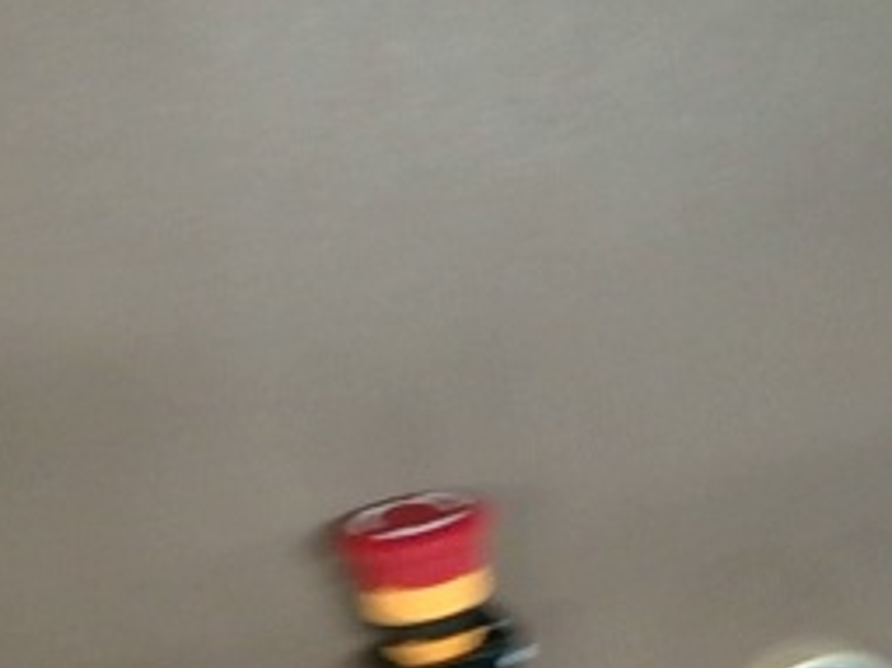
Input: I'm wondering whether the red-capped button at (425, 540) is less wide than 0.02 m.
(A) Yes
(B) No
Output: B
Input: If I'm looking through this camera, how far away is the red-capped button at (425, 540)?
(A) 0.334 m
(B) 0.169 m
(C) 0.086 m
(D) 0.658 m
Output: A
